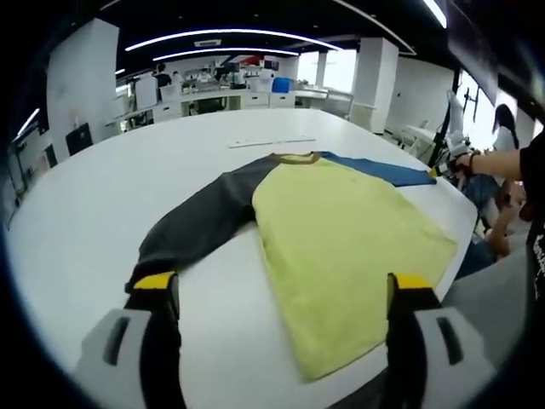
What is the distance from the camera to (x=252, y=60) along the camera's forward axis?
17.429ft

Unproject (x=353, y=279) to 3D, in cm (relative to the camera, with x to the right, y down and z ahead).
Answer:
(9.3, 10.0, 19.8)

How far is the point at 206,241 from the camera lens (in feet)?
0.754

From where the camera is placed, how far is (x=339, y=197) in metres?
0.331

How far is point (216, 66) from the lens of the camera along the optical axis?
4853 mm

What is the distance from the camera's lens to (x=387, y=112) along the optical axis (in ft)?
12.215

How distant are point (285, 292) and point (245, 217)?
0.445ft

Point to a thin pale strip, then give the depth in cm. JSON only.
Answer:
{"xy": [271, 141], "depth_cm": 54.4}

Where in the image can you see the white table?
[77, 204]

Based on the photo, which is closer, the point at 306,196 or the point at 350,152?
the point at 306,196

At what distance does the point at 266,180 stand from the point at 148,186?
10.64 inches

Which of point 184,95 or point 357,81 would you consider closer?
point 184,95

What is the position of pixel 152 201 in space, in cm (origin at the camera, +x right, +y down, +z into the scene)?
(-25.1, 0.1, 28.7)

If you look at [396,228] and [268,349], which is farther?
[396,228]

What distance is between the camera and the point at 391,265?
214mm

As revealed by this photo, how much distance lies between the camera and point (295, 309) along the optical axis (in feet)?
0.551

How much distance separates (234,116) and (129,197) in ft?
2.284

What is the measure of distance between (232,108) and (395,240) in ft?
9.470

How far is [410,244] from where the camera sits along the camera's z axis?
24.6cm
